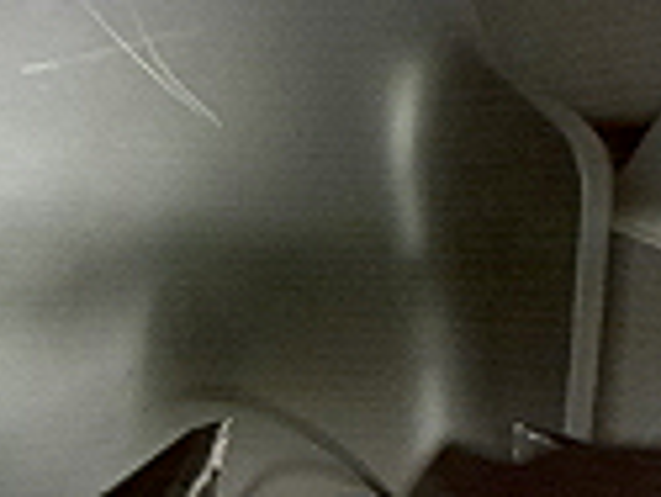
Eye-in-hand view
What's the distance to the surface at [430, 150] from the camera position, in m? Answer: Roughly 0.160 m
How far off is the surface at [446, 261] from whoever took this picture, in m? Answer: Roughly 0.162 m
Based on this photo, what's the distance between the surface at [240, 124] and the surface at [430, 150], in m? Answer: Roughly 0.063 m
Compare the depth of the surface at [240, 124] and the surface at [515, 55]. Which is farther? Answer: The surface at [515, 55]
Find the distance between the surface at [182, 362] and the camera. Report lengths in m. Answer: Roughly 0.144 m
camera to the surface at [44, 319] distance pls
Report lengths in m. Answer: Roughly 0.128 m
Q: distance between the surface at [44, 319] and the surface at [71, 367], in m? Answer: Roughly 0.016 m
